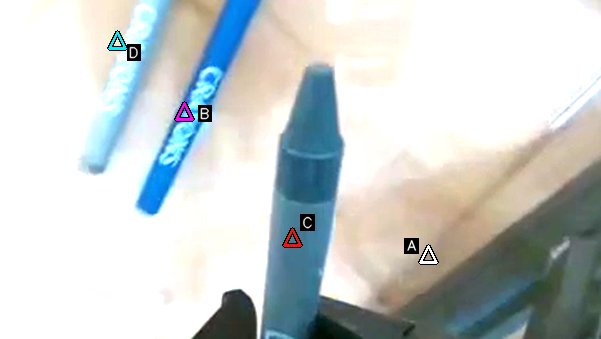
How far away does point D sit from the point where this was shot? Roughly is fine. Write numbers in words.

Six inches

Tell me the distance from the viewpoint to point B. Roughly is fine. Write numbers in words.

Six inches

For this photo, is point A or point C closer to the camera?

Point C

